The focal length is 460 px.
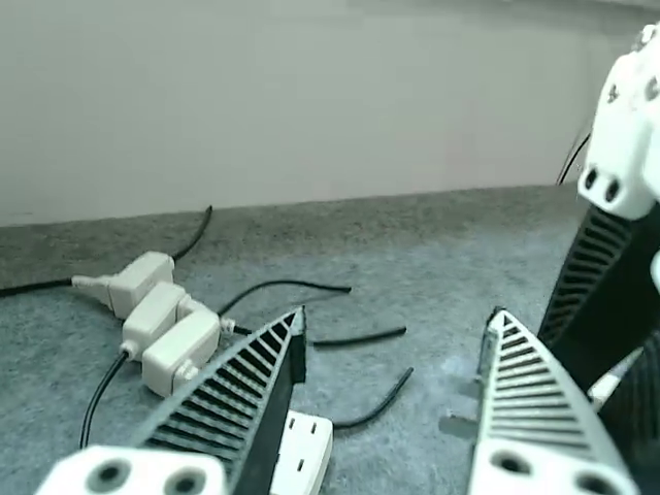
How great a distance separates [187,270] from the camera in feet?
1.263

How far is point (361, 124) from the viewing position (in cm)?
50.7

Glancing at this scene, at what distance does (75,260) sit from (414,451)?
29.8cm

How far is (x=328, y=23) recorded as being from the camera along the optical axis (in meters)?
0.440

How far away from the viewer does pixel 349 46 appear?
18.10 inches

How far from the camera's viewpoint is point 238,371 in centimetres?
9.9

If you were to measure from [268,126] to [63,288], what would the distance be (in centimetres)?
23.6

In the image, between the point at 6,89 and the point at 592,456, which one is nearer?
the point at 592,456

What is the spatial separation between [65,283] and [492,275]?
0.358 metres

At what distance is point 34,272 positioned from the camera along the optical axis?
1.176ft

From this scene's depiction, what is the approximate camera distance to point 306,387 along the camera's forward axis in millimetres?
291

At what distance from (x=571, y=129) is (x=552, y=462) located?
0.681m

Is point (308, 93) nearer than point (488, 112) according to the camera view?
Yes

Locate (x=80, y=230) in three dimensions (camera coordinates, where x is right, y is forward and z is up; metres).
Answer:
(-0.223, 0.418, 0.016)

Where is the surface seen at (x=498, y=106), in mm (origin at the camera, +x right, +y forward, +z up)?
(207, 574, 174)

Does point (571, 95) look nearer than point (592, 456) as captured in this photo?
No

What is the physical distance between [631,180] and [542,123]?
0.580m

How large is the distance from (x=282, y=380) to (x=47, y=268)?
33.6 centimetres

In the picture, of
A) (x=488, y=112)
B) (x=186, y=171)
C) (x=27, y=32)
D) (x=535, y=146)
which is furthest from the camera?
(x=535, y=146)

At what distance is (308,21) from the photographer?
432 millimetres

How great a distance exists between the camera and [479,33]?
1.679 feet

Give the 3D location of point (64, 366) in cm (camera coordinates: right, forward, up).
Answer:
(-16.1, 28.3, -7.2)

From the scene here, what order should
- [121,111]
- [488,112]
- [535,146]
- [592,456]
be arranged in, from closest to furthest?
[592,456], [121,111], [488,112], [535,146]
